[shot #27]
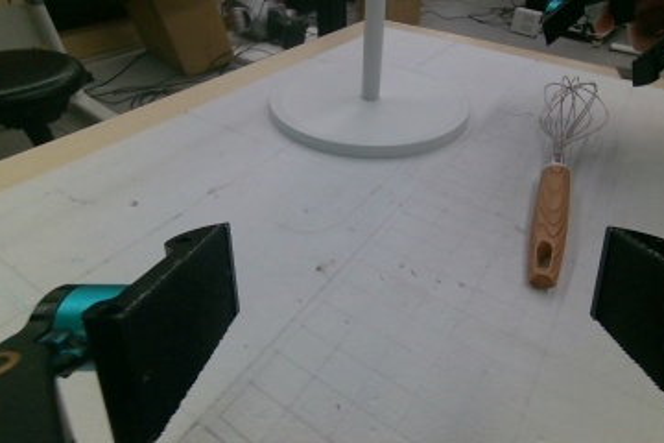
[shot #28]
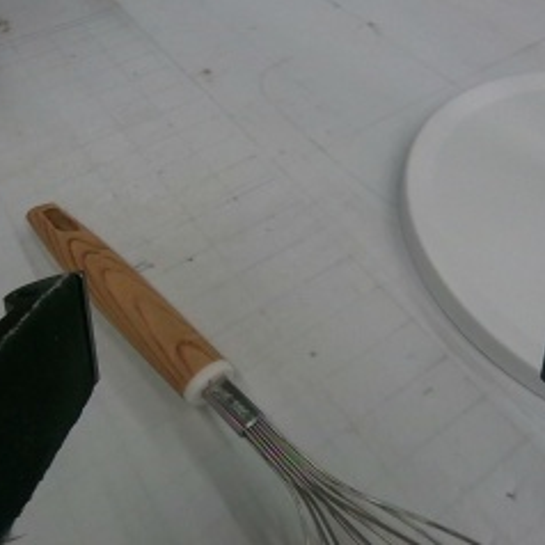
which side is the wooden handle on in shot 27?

right

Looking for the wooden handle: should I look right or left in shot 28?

left

